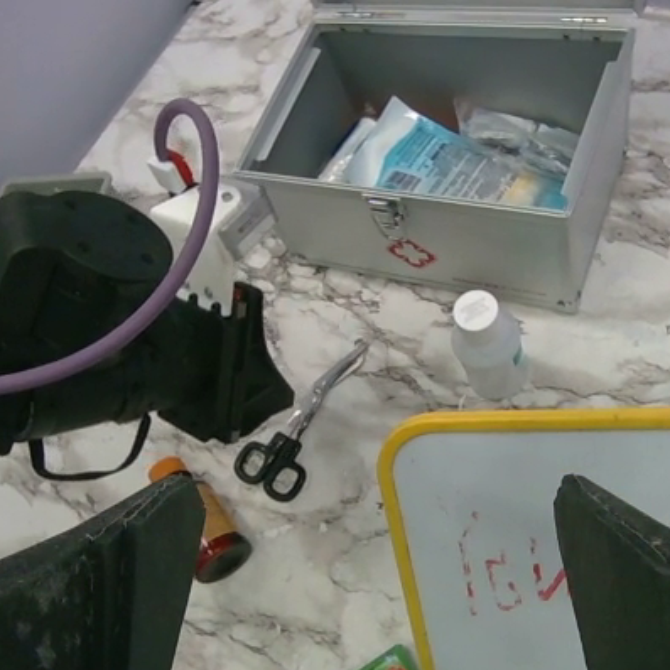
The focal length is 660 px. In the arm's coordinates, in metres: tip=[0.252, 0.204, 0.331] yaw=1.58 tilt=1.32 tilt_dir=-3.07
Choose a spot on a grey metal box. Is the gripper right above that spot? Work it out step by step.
Grey metal box: pixel (542, 63)
Where the gripper would land: (477, 593)
Gap right in the image ~ 0.061 m
Gap up in the image ~ 0.390 m
Image right, in the arm's axes = (cos(yaw), sin(yaw)) = (cos(1.58), sin(1.58)) = (-0.009, 1.000)
Image up, in the arm's axes = (-sin(yaw), cos(yaw)) = (-1.000, -0.009)
Move = gap right * image right + gap up * image up = 0.061 * (-0.009, 1.000) + 0.390 * (-1.000, -0.009) = (-0.391, 0.057) m
New position = tip + move = (0.252, 0.204) + (-0.391, 0.057) = (-0.139, 0.261) m
Distance to move = sqrt((-0.391)**2 + 0.057**2) = 0.395 m
Lined up (within 0.02 m)? 0.395 >= 0.02, so no
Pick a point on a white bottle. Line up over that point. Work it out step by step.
White bottle: pixel (486, 341)
Where the gripper would land: (477, 593)
Gap right in the image ~ 0.001 m
Gap up in the image ~ 0.169 m
Image right, in the arm's axes = (cos(yaw), sin(yaw)) = (cos(1.58), sin(1.58)) = (-0.009, 1.000)
Image up, in the arm's axes = (-sin(yaw), cos(yaw)) = (-1.000, -0.009)
Move = gap right * image right + gap up * image up = 0.001 * (-0.009, 1.000) + 0.169 * (-1.000, -0.009) = (-0.169, -0.001) m
New position = tip + move = (0.252, 0.204) + (-0.169, -0.001) = (0.083, 0.203) m
Distance to move = sqrt((-0.169)**2 + (-0.001)**2) = 0.169 m
Lined up to begin with (within 0.02 m)? 0.169 >= 0.02, so no
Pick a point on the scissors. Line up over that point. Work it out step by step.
Scissors: pixel (269, 464)
Where the gripper would land: (477, 593)
Gap right in the image ~ -0.185 m
Gap up in the image ~ 0.136 m
Image right, in the arm's axes = (cos(yaw), sin(yaw)) = (cos(1.58), sin(1.58)) = (-0.009, 1.000)
Image up, in the arm's axes = (-sin(yaw), cos(yaw)) = (-1.000, -0.009)
Move = gap right * image right + gap up * image up = -0.185 * (-0.009, 1.000) + 0.136 * (-1.000, -0.009) = (-0.134, -0.186) m
New position = tip + move = (0.252, 0.204) + (-0.134, -0.186) = (0.118, 0.018) m
Distance to move = sqrt((-0.134)**2 + (-0.186)**2) = 0.229 m
Lined up to begin with (within 0.02 m)? 0.229 >= 0.02, so no
